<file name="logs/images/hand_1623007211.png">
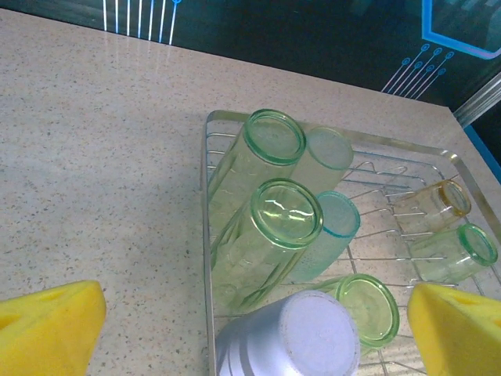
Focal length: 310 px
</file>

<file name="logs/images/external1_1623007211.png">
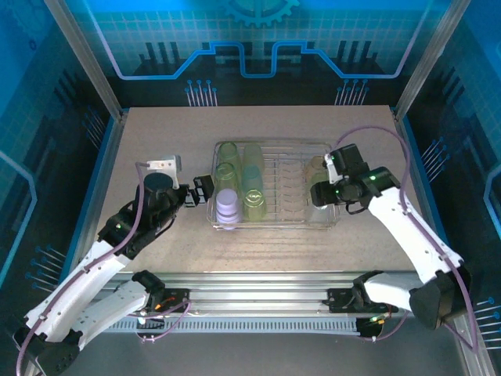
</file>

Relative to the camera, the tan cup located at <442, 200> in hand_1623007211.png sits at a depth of 16 inches.
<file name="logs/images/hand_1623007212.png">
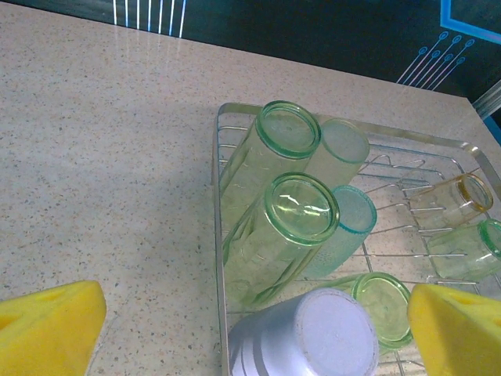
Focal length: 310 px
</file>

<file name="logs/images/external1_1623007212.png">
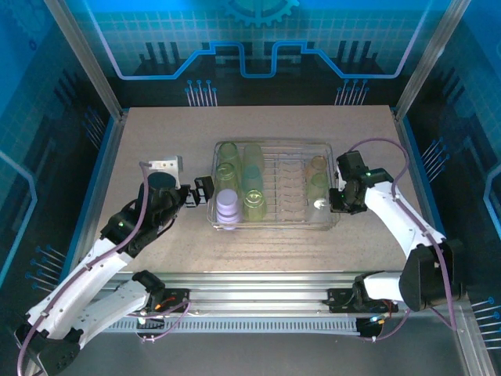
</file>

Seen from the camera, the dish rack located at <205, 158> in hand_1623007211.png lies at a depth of 13 inches.
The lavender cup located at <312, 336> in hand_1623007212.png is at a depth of 7 inches.
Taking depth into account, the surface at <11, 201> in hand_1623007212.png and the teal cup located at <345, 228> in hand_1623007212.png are 14 inches apart.
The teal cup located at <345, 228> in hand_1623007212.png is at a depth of 11 inches.
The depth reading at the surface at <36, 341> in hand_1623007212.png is 3 inches.
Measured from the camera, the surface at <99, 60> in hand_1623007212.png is 18 inches away.
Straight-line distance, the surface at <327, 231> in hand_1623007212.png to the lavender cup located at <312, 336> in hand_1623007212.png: 3 inches.
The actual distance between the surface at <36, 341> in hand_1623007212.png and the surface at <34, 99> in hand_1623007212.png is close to 17 inches.
